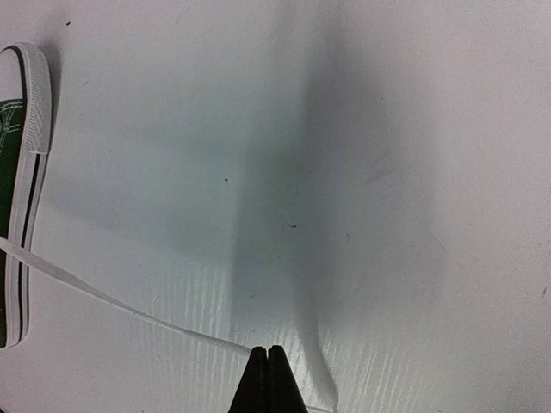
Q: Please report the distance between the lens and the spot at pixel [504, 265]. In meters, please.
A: Around 0.12 meters.
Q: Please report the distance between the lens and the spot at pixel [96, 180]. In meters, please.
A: Around 0.17 meters.
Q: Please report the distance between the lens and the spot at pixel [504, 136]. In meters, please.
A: Around 0.12 meters.
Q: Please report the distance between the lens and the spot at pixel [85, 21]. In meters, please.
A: Around 0.18 meters.
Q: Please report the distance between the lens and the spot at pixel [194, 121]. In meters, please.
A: Around 0.15 meters.
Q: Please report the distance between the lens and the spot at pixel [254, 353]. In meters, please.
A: Around 0.09 meters.
